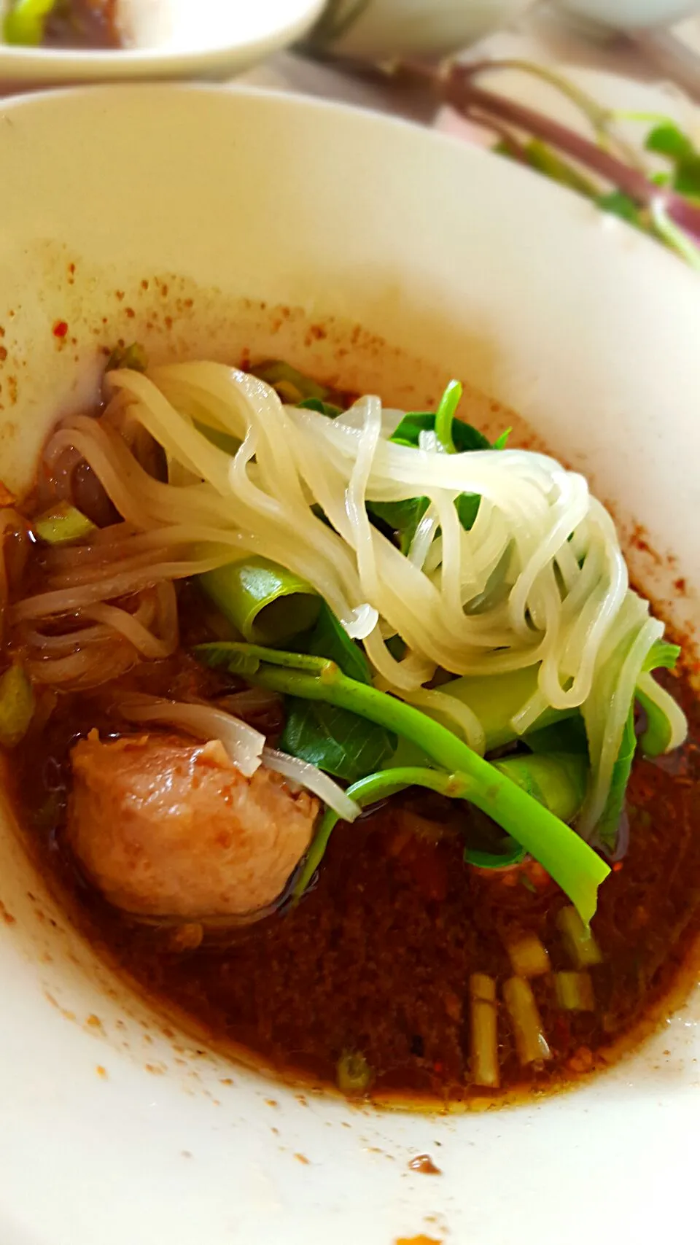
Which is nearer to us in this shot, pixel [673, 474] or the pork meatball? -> The pork meatball is closest.
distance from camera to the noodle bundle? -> 160 mm from the camera.
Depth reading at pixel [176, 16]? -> That's 198 mm.
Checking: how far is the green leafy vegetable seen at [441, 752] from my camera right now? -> Its depth is about 150 mm.
